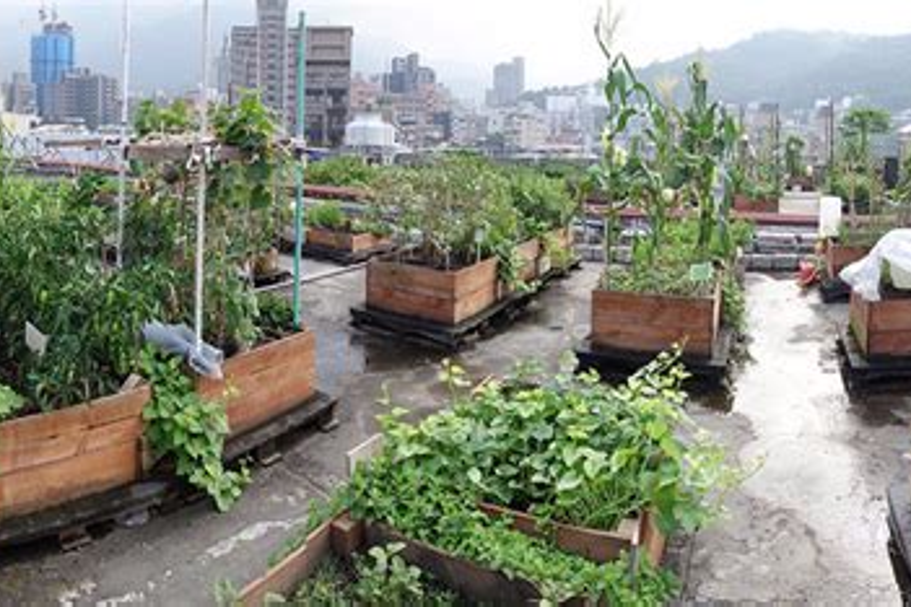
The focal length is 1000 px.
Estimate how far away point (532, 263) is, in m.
8.629
